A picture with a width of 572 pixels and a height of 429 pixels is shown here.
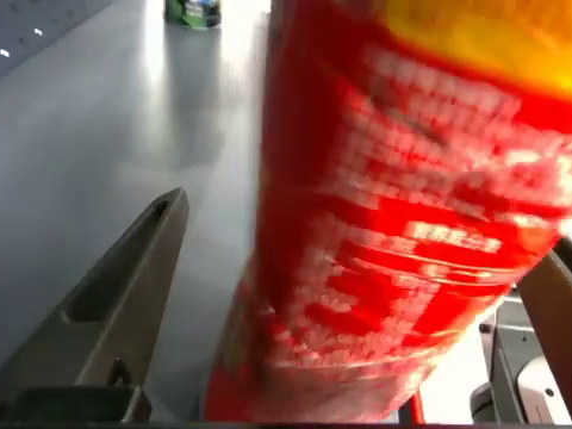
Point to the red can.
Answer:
(410, 227)

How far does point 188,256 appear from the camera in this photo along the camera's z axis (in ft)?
0.738

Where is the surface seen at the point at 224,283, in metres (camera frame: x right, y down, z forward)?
(-0.034, 0.038, 0.215)

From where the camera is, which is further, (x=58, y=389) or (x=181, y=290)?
(x=181, y=290)

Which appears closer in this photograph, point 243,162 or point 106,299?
point 106,299

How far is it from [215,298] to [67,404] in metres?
0.146

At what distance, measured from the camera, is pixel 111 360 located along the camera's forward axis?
7.6 centimetres

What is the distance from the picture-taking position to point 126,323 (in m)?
0.082

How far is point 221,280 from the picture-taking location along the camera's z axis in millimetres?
216

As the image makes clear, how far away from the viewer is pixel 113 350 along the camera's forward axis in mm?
76

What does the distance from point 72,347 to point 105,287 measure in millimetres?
17

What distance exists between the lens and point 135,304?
0.087 meters

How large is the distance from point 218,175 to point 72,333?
21.1cm

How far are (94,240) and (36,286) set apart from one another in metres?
0.037

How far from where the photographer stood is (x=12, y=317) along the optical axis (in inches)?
7.22

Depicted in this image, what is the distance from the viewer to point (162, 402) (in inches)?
6.49

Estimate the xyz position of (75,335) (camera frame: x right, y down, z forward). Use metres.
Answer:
(-0.039, 0.022, 0.073)

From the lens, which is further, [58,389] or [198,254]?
[198,254]
